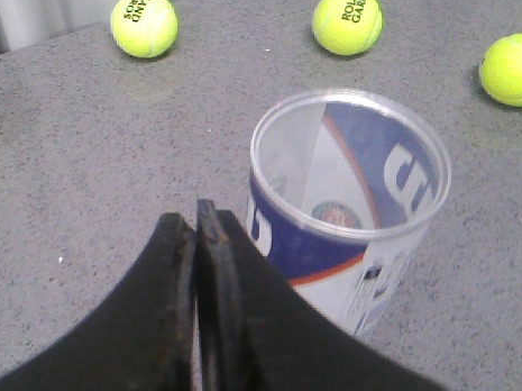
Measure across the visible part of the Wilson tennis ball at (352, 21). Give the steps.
True size ~ 6.7 cm
Edge pixels: (312, 21), (383, 21)
Size in the image = 383 - 312 = 71 px
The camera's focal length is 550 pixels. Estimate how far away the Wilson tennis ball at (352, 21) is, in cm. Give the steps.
Depth = focal length * true size / size in the image = 550 * 6.7 / 71 = 51.9 cm
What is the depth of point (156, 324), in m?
0.075
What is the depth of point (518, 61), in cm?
48.4
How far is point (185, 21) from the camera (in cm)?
61.8
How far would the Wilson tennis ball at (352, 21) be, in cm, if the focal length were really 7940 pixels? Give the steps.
Depth = focal length * true size / size in the image = 7940 * 6.7 / 71 = 749.3 cm
